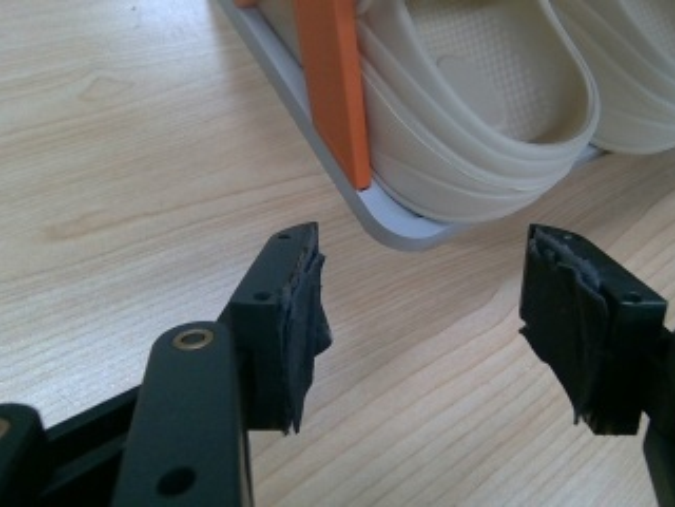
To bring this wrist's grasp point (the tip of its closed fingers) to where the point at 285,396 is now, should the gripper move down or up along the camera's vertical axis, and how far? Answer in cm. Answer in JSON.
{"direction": "down", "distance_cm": 2.3}

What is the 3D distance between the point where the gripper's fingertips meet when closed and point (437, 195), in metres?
0.07

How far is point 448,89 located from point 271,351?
112 mm

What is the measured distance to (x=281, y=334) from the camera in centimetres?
7.8

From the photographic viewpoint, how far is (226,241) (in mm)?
182

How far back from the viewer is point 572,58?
0.17m

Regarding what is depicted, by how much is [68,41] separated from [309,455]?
0.647 ft

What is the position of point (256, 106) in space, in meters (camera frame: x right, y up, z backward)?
(-0.036, 0.066, -0.211)

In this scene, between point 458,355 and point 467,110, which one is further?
point 458,355

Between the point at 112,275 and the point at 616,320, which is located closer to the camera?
the point at 616,320

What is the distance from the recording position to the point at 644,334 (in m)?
0.07

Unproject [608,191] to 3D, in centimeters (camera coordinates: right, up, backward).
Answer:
(14.6, 3.4, -23.4)

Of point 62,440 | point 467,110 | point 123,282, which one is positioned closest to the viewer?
point 62,440

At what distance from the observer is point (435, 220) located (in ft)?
0.62

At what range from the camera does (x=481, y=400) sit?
174 millimetres

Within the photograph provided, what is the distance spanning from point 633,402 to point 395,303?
0.372 feet

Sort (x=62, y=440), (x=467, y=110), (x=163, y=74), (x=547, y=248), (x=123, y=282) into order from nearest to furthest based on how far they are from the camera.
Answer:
(x=62, y=440)
(x=547, y=248)
(x=467, y=110)
(x=123, y=282)
(x=163, y=74)

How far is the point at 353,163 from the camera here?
0.595 ft

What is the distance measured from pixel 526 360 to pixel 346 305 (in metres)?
0.08

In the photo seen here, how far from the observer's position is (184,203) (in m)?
0.18

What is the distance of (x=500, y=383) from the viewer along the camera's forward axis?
17.9 cm

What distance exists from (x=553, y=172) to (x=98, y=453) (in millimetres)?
157

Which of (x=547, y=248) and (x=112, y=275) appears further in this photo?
(x=112, y=275)

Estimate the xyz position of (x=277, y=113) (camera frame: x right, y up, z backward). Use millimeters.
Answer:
(-27, 64, -212)

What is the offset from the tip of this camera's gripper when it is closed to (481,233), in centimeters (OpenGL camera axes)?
(4.7, 1.1, -9.6)

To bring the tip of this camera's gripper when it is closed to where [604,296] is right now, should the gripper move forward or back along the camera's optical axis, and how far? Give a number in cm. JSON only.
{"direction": "back", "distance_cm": 3.7}

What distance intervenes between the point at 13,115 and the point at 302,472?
6.79 inches
